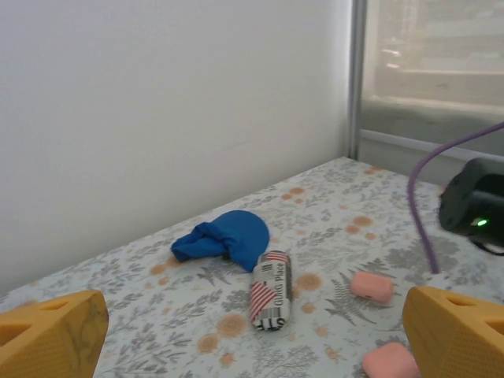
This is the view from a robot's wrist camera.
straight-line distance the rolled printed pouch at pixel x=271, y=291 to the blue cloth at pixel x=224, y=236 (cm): 14.8
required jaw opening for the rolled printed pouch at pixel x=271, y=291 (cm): 6.6
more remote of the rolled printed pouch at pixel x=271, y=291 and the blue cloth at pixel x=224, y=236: blue cloth
